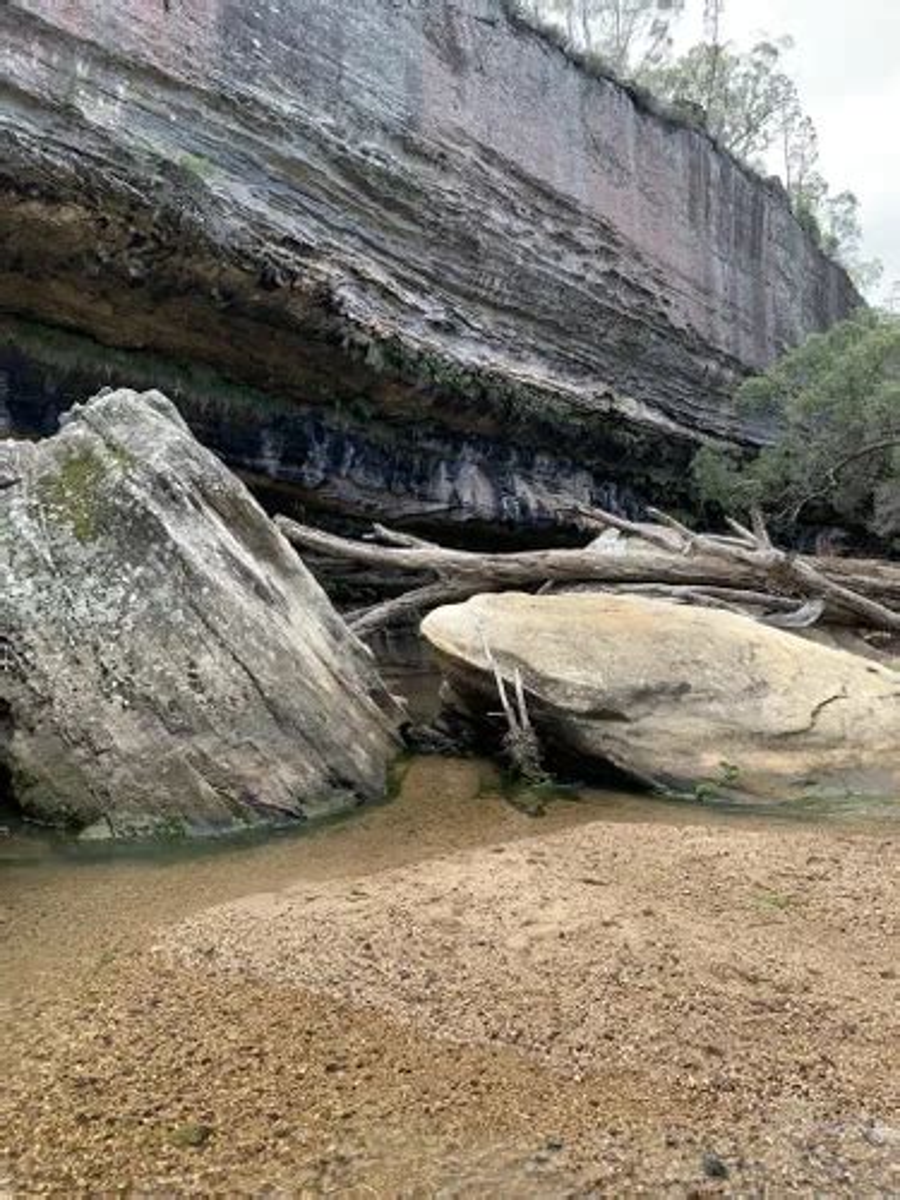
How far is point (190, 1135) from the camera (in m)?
2.157
